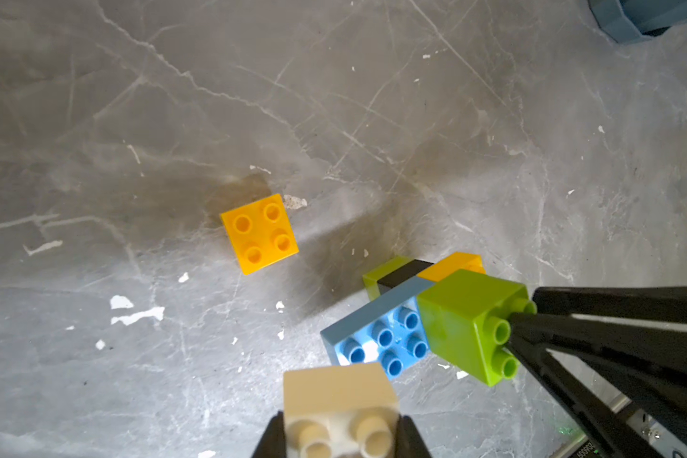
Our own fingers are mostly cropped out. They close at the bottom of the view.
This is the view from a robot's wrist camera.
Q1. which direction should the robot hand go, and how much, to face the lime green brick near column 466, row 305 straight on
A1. right: 56 mm, up: 10 mm

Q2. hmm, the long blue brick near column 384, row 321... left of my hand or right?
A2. right

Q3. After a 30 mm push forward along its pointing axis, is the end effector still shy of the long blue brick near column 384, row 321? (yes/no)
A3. yes

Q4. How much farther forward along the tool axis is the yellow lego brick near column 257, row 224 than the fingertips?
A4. 90 mm

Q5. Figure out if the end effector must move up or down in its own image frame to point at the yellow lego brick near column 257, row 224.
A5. up

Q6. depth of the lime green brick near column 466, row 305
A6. 135 mm

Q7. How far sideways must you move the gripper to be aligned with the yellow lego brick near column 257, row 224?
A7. left: 39 mm

